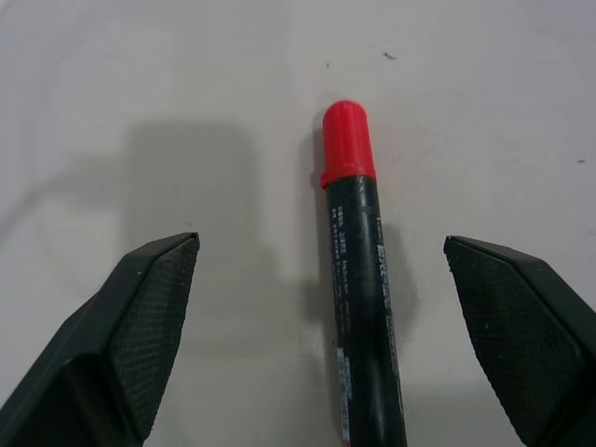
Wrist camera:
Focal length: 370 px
The photo places pixel (327, 106) at a depth of 14.6 cm.
Along the camera's viewing axis, pixel (166, 343) is 7.9 cm out.
The depth of pixel (422, 208) is 13.3 cm.
